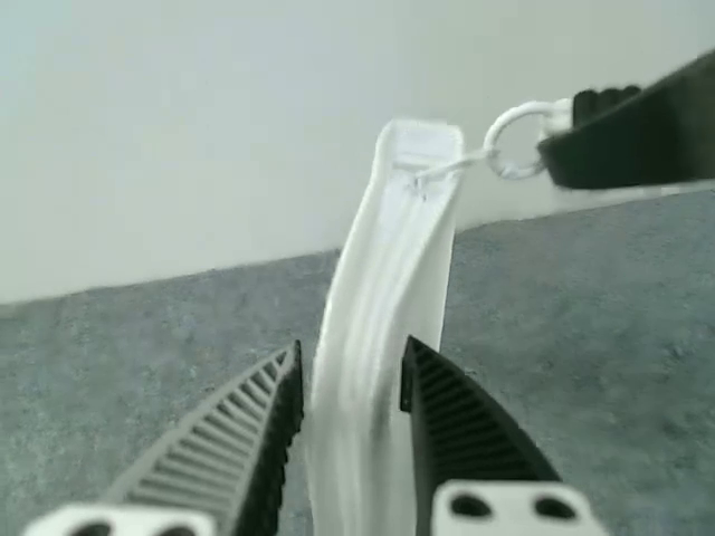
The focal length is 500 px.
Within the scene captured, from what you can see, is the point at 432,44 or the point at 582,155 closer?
the point at 582,155

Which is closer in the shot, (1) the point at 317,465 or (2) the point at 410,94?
(1) the point at 317,465

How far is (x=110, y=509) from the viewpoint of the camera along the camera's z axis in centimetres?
7.2

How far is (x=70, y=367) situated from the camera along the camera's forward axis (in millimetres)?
433

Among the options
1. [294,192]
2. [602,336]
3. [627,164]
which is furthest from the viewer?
[294,192]

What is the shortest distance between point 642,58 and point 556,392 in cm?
35.5

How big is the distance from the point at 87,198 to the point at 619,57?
20.84 inches

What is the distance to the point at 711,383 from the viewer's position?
324 millimetres

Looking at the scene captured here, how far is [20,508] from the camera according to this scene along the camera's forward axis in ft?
1.089

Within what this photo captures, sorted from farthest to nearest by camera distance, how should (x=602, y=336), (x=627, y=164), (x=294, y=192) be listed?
(x=294, y=192) → (x=602, y=336) → (x=627, y=164)

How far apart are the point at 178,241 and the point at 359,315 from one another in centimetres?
44.6

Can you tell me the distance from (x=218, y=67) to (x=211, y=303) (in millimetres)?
213

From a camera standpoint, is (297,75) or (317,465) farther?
(297,75)

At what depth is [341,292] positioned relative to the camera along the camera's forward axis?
137 millimetres

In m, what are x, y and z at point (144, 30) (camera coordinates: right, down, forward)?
(-0.170, -0.195, 0.406)

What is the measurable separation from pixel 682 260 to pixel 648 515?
0.820 ft

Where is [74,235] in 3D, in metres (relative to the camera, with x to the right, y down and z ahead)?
(-0.290, -0.040, 0.520)

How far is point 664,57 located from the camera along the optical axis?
0.488m

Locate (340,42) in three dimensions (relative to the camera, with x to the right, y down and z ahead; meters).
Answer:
(-0.014, -0.192, 0.421)

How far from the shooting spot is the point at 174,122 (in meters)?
0.456

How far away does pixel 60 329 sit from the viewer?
471 mm

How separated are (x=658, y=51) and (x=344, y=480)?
20.88 inches

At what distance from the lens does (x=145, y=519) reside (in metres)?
0.070
